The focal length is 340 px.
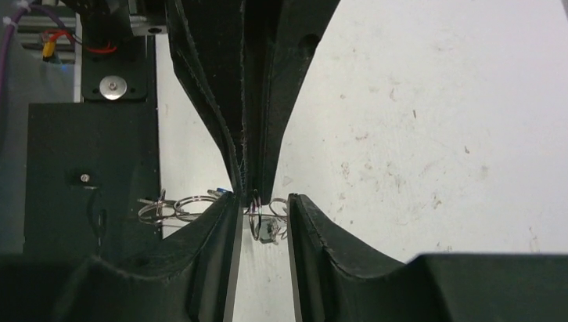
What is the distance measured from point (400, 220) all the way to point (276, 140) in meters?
0.350

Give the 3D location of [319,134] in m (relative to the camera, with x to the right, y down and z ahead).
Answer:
(0.045, -0.034, 0.441)

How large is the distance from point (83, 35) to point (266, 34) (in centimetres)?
36.8

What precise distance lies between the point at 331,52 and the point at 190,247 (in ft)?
1.431

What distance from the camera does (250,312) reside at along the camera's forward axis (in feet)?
1.213

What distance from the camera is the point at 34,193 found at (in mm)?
337

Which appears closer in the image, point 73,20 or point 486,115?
point 73,20

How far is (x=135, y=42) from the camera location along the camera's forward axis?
0.397 meters

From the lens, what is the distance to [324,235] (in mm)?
95

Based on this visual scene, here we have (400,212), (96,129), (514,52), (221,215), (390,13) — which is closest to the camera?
(221,215)

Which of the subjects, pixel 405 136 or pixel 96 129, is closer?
pixel 96 129

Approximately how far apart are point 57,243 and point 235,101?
12.52 inches

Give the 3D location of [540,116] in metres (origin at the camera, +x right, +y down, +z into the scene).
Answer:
(0.405, -0.071, 0.547)

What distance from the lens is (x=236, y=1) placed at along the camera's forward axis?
95mm

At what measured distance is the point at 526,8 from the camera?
23.63 inches

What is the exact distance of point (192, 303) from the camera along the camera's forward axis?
0.059m

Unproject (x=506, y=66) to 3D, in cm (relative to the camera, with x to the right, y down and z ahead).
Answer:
(35.8, -15.1, 55.4)

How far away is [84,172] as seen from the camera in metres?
0.353

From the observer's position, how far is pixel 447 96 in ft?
1.670

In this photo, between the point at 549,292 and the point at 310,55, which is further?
the point at 310,55

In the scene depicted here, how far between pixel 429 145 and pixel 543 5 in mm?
386

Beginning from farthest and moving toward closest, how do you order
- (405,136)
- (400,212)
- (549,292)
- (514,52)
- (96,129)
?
1. (514,52)
2. (405,136)
3. (400,212)
4. (96,129)
5. (549,292)

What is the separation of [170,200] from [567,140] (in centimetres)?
60.8
